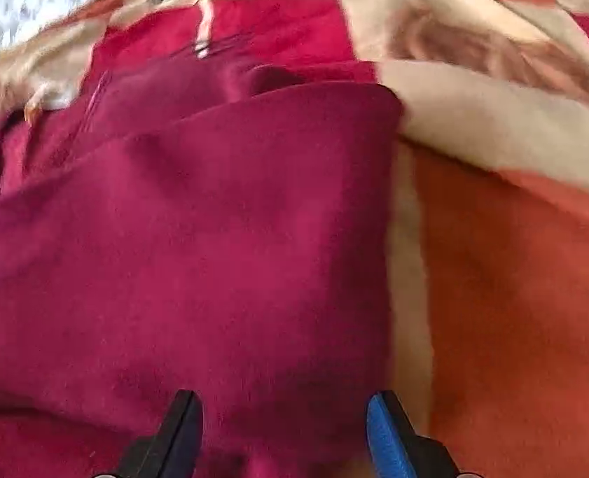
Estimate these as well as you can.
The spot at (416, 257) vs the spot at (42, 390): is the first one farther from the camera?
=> Yes
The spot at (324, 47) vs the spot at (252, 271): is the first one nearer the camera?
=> No
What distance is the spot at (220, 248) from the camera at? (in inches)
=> 6.1
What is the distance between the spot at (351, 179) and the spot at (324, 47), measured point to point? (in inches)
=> 7.9
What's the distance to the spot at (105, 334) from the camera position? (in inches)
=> 5.9
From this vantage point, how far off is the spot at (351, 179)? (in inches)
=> 6.2
